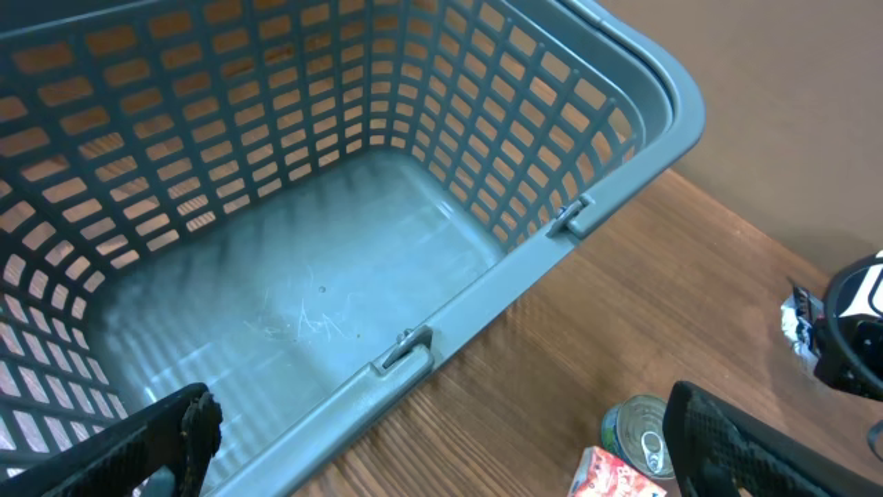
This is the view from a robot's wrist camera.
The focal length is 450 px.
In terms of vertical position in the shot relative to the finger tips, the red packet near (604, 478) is further down.
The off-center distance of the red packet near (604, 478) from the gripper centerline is 14.3cm to the right.
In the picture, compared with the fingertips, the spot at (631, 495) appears lower.
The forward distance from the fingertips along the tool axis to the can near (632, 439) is 22.1cm.
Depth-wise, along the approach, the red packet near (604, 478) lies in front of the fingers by 19.0cm.
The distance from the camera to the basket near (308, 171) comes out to 47.6cm.
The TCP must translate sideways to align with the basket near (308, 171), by 14.3cm to the left.
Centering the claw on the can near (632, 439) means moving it 17.6cm to the right and 26.6cm down.
